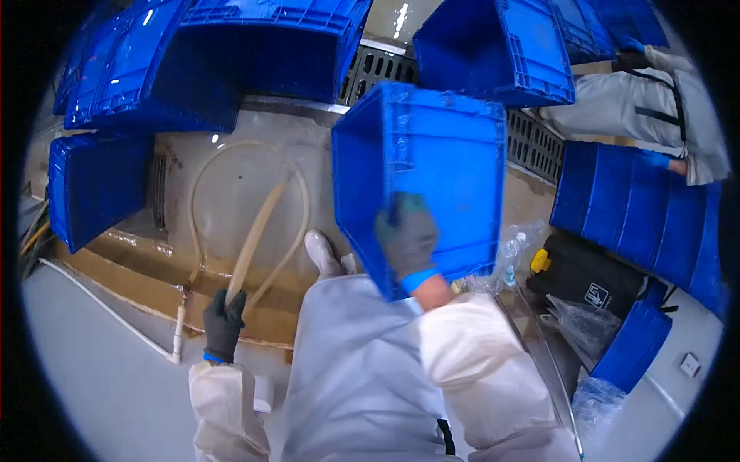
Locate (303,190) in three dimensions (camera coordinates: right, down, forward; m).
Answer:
(-0.292, -0.170, 0.905)

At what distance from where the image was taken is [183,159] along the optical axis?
74.2 centimetres

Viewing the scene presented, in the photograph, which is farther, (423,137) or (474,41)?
(474,41)

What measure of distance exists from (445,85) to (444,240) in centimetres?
91.2

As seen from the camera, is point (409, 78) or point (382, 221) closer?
point (382, 221)

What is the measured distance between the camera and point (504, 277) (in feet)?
3.472

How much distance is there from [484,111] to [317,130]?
66.1 cm

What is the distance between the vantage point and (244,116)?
0.754 m

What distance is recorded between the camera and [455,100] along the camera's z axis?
354mm

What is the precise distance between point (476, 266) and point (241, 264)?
455 millimetres

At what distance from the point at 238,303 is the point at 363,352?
0.289 metres

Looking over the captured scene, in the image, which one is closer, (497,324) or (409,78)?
(497,324)

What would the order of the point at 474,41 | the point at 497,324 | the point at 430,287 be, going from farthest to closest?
1. the point at 474,41
2. the point at 430,287
3. the point at 497,324

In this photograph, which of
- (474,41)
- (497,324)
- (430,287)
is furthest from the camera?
(474,41)

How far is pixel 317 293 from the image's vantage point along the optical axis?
2.207 feet

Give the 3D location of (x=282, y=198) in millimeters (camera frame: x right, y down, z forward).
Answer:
(-386, -145, 907)

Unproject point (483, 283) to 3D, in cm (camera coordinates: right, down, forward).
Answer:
(53.4, 25.4, 108.9)

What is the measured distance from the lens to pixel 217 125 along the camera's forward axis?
0.735 m

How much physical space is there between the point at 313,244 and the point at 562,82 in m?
1.037

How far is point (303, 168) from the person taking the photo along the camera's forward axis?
0.881 meters

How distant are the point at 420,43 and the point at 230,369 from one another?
1223 mm

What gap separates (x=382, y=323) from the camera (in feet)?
1.820

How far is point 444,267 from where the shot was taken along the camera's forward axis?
44.7 centimetres
